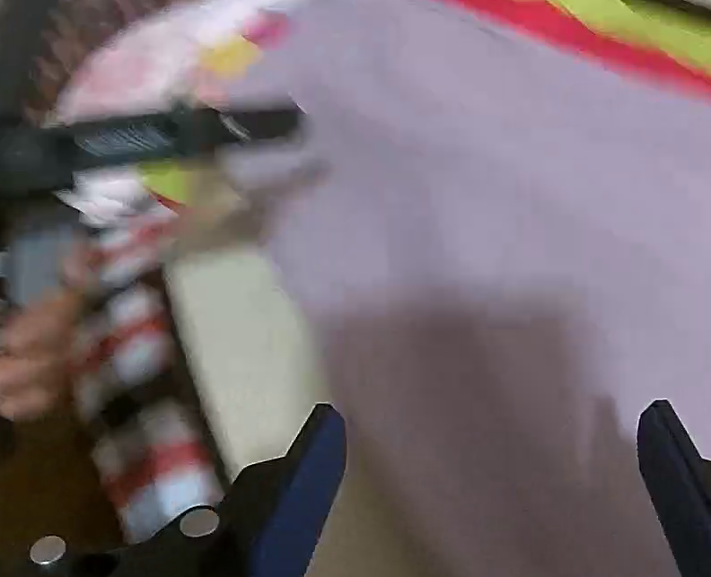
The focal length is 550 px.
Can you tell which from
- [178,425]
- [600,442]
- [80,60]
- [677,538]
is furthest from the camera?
[80,60]

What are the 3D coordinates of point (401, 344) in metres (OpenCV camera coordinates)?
(0.016, 0.020, 0.198)

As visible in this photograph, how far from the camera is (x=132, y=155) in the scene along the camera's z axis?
20.0cm

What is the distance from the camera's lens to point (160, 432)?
18.28 inches

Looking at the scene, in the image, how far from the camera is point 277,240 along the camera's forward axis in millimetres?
275

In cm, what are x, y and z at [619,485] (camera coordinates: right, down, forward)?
(7.1, 5.6, 13.5)

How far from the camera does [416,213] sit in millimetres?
238

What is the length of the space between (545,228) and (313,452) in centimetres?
14.4

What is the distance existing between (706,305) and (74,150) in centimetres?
23.1

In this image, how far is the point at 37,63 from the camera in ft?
0.60

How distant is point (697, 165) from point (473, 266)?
0.337 ft

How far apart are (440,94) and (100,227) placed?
633mm

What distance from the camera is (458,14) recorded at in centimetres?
35.3

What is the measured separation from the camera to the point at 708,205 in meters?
0.18

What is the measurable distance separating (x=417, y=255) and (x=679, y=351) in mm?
108

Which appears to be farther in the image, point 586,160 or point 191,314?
point 191,314

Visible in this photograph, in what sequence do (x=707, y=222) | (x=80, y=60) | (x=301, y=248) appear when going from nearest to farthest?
1. (x=707, y=222)
2. (x=301, y=248)
3. (x=80, y=60)

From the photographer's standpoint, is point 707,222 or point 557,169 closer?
point 707,222

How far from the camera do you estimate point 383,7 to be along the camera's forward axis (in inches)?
15.61

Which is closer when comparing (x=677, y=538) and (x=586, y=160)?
(x=677, y=538)

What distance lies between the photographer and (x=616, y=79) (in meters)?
0.24

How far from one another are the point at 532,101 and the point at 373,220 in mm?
102

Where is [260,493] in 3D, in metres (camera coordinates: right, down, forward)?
(-0.016, 0.032, 0.084)
